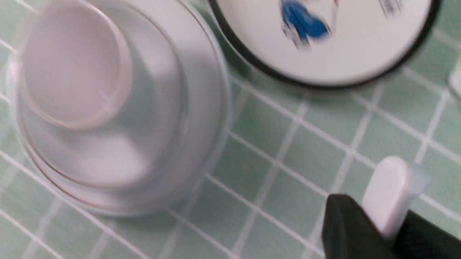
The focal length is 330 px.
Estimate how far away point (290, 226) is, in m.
0.256
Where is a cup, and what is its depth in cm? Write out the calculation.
Position in the image: (76, 55)
Edges: (22, 65), (132, 65)
Span in the image = 132 - 22 = 110 px
Real span ≈ 6.3 cm
Depth = focal length * real span / span in the image = 330 * 6.3 / 110 = 18.9 cm
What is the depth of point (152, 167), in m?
0.251
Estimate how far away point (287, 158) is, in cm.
26.2
